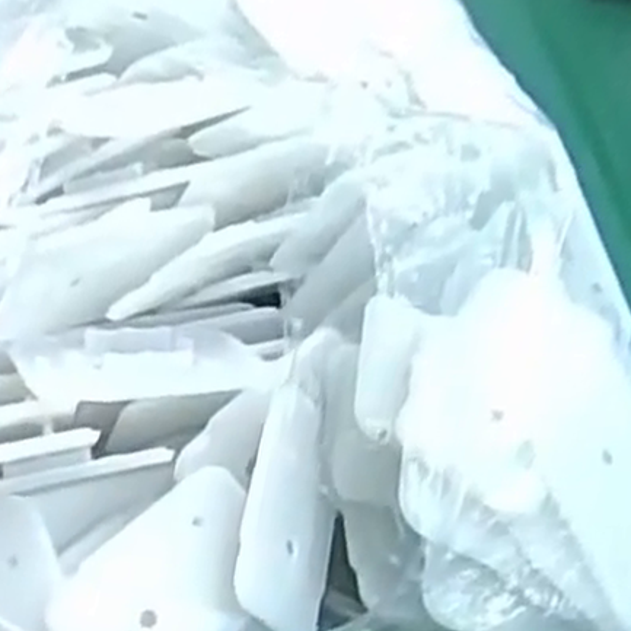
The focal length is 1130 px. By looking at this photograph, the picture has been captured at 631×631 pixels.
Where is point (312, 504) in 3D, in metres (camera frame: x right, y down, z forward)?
(-0.001, 0.055, 0.328)

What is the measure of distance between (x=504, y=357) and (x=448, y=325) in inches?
0.78

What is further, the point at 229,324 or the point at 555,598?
the point at 229,324

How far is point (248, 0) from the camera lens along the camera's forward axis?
380 millimetres

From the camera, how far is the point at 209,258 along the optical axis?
0.336m

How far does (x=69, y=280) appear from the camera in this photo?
1.025 feet

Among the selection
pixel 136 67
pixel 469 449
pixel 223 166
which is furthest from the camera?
pixel 136 67

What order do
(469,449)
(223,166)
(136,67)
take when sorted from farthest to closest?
(136,67) → (223,166) → (469,449)

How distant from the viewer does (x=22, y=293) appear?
0.309 m

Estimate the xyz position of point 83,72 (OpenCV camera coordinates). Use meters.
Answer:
(-0.076, -0.078, 0.377)

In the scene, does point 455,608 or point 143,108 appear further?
point 143,108

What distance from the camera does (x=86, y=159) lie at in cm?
33.9

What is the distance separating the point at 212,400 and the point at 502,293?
0.273 feet

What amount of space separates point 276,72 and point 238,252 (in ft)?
0.175

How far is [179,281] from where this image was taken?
335 millimetres

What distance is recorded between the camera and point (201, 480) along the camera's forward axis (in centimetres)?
31.5

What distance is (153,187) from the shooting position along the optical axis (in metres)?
0.330

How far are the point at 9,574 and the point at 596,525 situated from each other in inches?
6.11

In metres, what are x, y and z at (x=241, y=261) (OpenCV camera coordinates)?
(-0.022, -0.016, 0.341)

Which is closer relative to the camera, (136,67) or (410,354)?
(410,354)

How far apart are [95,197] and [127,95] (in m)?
0.045

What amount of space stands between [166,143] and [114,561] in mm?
122

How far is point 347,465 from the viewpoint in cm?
33.5
